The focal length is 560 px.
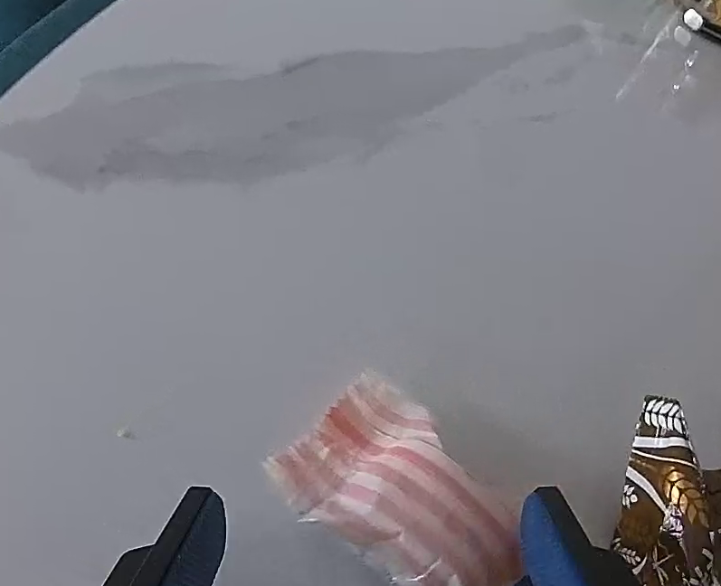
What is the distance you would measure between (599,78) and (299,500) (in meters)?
0.298

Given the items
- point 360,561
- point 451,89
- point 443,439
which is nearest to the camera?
point 360,561

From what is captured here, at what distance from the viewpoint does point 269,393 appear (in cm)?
15.0

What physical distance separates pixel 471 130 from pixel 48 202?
0.570 feet

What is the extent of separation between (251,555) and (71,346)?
7.8 cm

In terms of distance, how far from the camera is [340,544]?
0.427 ft

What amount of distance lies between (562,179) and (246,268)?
14.4 cm

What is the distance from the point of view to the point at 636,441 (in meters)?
0.141

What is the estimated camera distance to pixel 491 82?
262mm

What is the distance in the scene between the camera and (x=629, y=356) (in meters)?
0.184

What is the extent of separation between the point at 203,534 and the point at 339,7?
27.2 cm

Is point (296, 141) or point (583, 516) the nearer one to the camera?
point (583, 516)

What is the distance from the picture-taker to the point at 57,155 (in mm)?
183

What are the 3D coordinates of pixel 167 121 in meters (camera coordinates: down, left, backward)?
(-0.068, 0.075, -0.202)

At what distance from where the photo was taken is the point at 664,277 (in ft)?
0.700

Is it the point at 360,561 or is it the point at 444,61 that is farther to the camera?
the point at 444,61

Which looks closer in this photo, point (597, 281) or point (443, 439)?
point (443, 439)

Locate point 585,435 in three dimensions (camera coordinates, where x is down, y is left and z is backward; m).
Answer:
(0.044, -0.072, -0.163)

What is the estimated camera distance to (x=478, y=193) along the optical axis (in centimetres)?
21.3

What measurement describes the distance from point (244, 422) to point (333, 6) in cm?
23.3

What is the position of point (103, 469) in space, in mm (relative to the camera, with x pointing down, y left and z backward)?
(45, 67, -128)

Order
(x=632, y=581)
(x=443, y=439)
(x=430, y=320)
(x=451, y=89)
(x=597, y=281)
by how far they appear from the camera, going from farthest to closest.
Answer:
1. (x=451, y=89)
2. (x=597, y=281)
3. (x=430, y=320)
4. (x=443, y=439)
5. (x=632, y=581)

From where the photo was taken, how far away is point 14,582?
106 millimetres
